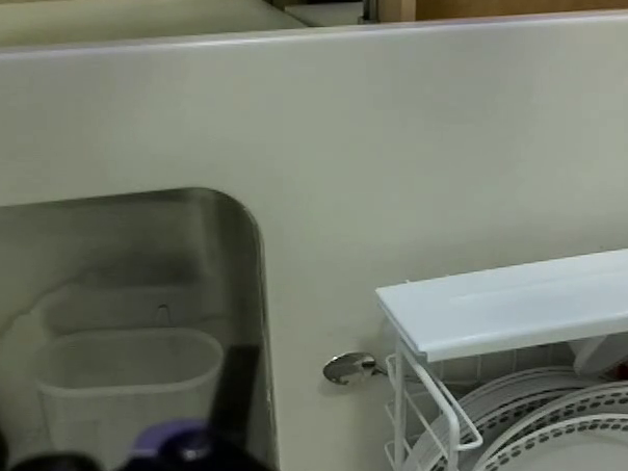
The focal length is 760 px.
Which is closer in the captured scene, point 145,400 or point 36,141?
point 36,141

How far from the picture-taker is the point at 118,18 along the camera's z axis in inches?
44.21

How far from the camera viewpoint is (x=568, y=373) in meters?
0.652

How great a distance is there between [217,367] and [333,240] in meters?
0.174

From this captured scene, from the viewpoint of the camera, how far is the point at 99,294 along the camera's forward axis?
72.2cm

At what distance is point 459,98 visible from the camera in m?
0.586

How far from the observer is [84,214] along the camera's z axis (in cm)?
69.0

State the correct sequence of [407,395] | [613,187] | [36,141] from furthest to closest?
[613,187] → [407,395] → [36,141]

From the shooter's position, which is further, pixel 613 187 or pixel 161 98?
pixel 613 187

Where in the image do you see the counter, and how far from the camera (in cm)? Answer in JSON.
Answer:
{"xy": [68, 140], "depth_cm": 53.0}

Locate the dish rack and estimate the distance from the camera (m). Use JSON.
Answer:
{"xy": [586, 296], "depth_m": 0.556}

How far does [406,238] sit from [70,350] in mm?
339

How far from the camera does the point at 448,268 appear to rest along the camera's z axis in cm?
63.5

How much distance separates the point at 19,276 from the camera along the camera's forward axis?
699 millimetres

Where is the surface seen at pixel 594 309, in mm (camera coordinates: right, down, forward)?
(199, 53, 538)

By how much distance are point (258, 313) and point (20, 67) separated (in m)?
0.257

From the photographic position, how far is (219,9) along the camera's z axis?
3.770ft

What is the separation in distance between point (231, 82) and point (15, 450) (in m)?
0.463

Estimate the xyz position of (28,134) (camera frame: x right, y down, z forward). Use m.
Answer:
(-0.193, -0.067, 0.524)
